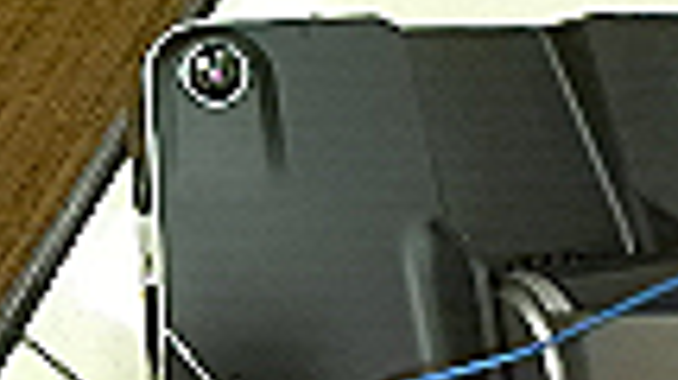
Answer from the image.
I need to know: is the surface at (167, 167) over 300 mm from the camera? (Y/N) Y
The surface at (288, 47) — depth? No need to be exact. 462 mm
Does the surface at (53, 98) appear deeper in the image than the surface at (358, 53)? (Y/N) Y
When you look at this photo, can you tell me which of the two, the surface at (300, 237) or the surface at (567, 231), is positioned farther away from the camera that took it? The surface at (567, 231)
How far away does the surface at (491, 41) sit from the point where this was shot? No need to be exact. 559 mm
